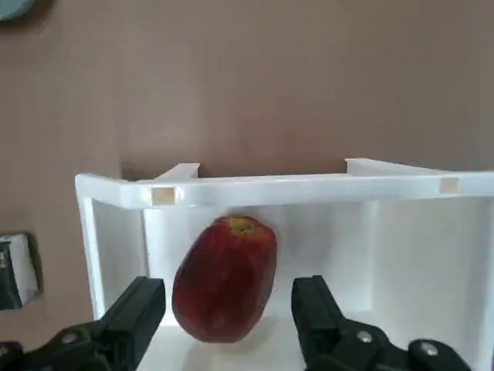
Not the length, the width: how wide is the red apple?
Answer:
Roughly 2.6in.
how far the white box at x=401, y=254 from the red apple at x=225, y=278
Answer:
That's roughly 5.4in.
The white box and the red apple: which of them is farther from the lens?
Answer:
The white box lies farther out.
